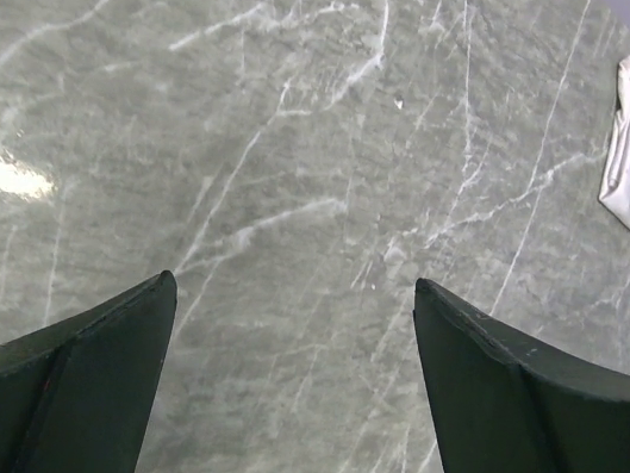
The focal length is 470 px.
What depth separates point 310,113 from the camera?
0.353 meters

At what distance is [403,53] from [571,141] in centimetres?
27.5

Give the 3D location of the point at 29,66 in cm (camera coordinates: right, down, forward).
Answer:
(-15.8, -9.4, 25.2)

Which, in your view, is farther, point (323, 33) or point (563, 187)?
point (563, 187)

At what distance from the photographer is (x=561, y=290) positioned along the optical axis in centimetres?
53.2

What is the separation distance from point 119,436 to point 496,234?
0.429 m

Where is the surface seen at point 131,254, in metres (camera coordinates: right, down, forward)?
(-0.111, 0.011, 0.280)

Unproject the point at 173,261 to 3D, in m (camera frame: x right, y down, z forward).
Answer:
(-0.089, 0.016, 0.293)

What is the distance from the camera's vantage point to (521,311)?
1.604 ft

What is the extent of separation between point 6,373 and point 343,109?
1.082ft

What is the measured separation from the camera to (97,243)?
270mm

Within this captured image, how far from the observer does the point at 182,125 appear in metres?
0.299

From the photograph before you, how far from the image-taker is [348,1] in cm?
37.5

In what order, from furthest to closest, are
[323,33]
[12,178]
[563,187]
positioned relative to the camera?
[563,187] → [323,33] → [12,178]

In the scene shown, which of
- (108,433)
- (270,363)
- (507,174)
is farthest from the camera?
(507,174)

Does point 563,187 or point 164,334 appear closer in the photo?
point 164,334

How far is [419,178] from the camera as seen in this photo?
41.3 centimetres

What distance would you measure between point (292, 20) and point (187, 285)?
8.21 inches

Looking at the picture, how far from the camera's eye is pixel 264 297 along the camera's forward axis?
0.328 metres

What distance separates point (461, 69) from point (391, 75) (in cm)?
9.5

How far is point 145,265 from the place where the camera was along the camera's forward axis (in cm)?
28.4

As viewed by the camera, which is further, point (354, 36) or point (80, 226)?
point (354, 36)

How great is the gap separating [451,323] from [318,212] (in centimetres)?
24.8
